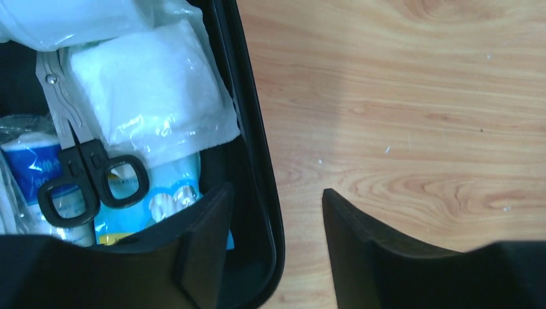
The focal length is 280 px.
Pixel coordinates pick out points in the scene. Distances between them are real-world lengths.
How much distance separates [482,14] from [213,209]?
0.925 ft

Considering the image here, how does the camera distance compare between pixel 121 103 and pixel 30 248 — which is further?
pixel 121 103

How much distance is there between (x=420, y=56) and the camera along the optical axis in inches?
9.33

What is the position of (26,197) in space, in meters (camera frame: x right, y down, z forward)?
(-0.150, 0.024, 0.164)

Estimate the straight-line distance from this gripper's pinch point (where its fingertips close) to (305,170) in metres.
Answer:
0.10

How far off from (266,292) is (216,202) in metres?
0.08

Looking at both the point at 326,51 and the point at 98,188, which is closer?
the point at 98,188

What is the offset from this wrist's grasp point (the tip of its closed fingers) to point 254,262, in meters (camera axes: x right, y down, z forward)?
(-0.015, 0.052, 0.036)

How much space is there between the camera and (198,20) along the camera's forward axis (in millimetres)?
173

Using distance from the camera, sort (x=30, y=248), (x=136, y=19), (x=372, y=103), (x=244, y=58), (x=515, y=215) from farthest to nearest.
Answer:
(x=515, y=215), (x=372, y=103), (x=136, y=19), (x=244, y=58), (x=30, y=248)

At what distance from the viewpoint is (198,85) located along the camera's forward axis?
17.0 cm

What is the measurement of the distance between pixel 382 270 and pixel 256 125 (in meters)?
0.09

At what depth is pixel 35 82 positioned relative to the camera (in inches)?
7.27

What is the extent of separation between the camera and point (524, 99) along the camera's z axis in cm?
26.8

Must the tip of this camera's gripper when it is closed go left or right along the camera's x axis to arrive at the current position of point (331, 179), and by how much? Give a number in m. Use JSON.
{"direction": "right", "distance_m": 0.048}

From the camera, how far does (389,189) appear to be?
26.2cm

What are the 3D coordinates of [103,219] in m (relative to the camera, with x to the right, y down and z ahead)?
(-0.116, 0.041, 0.184)

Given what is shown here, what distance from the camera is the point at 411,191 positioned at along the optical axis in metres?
0.27

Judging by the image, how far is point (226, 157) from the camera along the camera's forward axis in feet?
0.72

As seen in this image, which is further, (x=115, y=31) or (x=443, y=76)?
(x=443, y=76)

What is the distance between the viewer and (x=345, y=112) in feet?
0.77

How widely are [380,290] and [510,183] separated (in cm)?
31.3

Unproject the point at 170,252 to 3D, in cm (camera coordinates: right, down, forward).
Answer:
(-2.6, 2.3, 6.7)

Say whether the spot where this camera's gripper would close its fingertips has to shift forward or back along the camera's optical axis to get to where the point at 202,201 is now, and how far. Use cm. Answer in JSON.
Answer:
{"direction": "back", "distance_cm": 3.5}

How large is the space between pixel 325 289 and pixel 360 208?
89 mm

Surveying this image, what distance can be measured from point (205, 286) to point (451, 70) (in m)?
0.26

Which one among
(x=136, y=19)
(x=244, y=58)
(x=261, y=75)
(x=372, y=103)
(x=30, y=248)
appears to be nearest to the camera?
(x=30, y=248)
